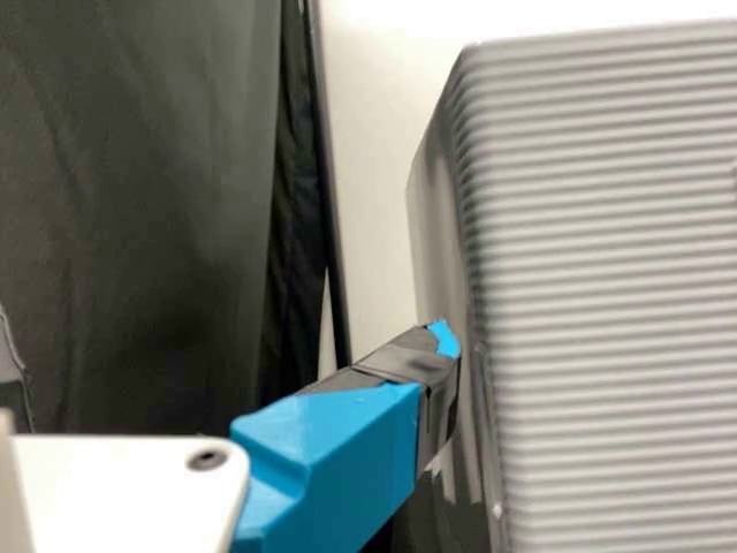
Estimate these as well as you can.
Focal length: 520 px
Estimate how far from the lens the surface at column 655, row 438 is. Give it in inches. 10.0 in
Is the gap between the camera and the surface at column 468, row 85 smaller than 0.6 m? Yes
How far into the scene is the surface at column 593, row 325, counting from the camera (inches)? 10.2 in
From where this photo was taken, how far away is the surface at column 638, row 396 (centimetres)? 25.5 cm
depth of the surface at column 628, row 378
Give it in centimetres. 25.5 cm
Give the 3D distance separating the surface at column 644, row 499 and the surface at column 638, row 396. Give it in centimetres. 4.9 cm
